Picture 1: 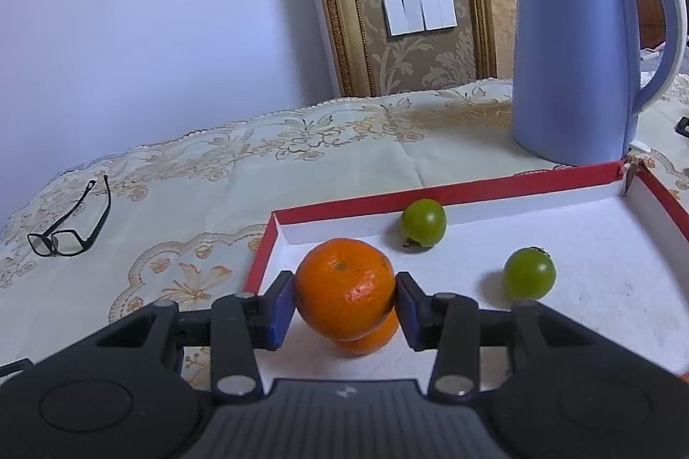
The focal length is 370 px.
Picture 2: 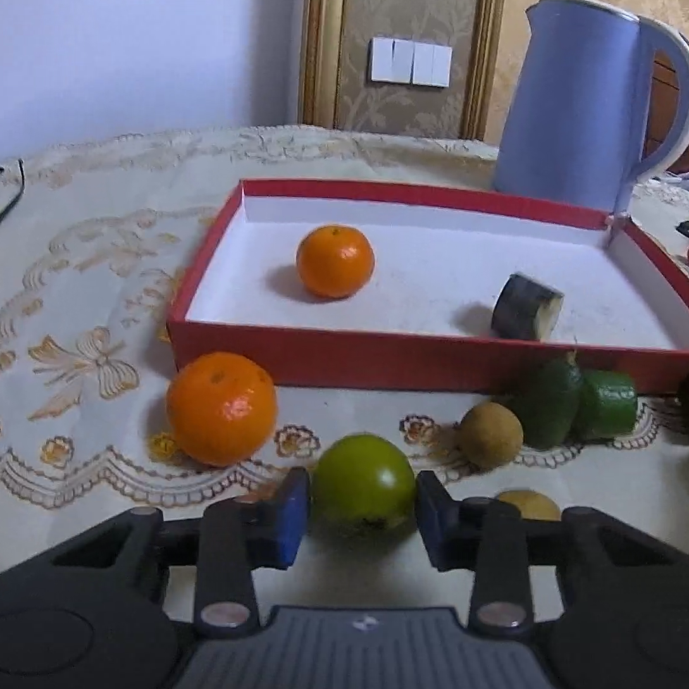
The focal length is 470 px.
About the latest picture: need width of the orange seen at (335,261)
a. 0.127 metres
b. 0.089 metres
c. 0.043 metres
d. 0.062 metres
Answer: c. 0.043 metres
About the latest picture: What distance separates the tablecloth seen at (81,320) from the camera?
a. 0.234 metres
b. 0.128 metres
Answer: a. 0.234 metres
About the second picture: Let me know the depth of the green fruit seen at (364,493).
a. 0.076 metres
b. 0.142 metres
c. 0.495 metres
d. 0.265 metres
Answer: b. 0.142 metres
